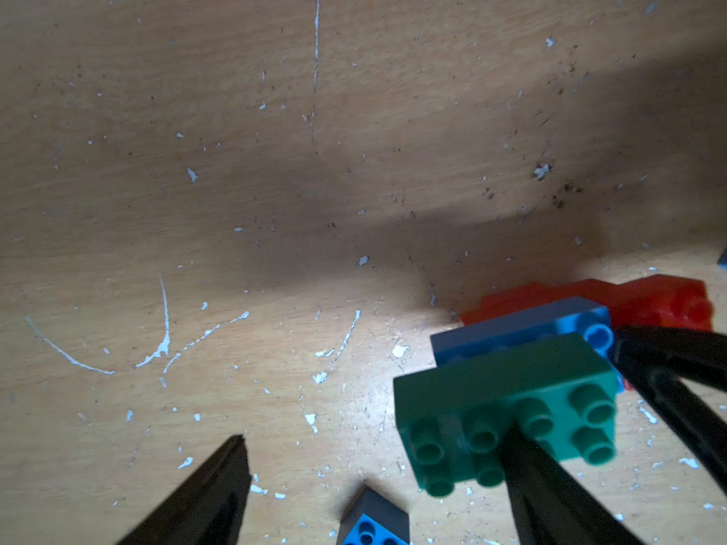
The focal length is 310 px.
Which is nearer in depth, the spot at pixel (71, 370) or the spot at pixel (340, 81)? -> the spot at pixel (340, 81)
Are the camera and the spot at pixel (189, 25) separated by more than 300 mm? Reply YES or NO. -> NO
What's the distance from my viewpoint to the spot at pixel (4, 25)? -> 170 mm
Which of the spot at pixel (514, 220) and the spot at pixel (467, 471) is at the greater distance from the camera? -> the spot at pixel (514, 220)
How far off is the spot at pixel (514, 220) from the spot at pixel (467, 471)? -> 115 mm
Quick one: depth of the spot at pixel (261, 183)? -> 167 mm
